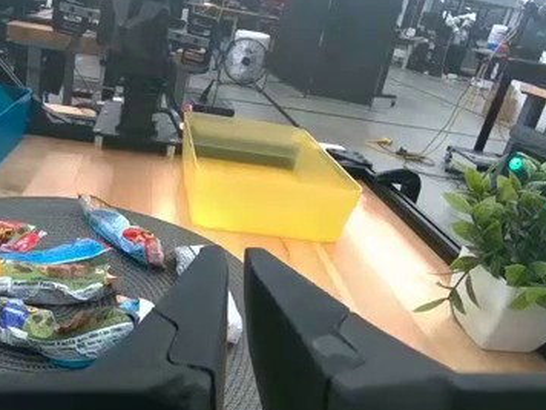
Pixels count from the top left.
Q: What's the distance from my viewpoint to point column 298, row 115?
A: Looks like 450.5 cm.
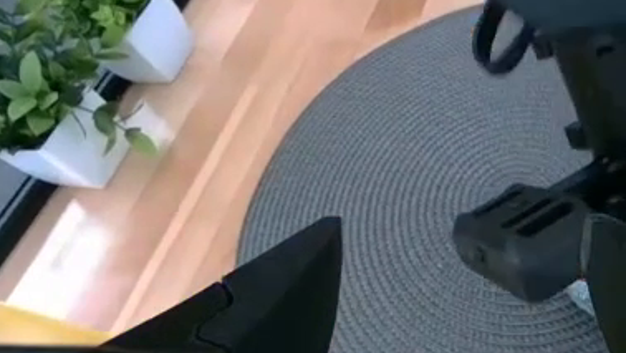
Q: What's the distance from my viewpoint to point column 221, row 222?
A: Looks like 40.2 cm.
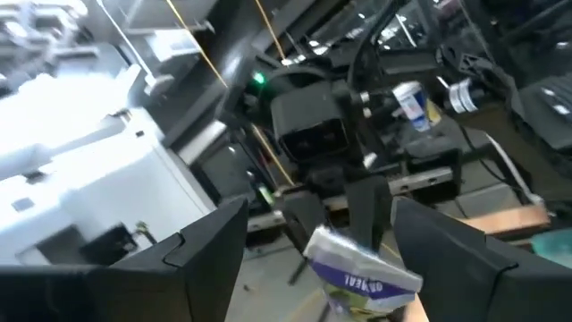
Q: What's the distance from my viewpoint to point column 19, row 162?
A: Looks like 323.7 cm.
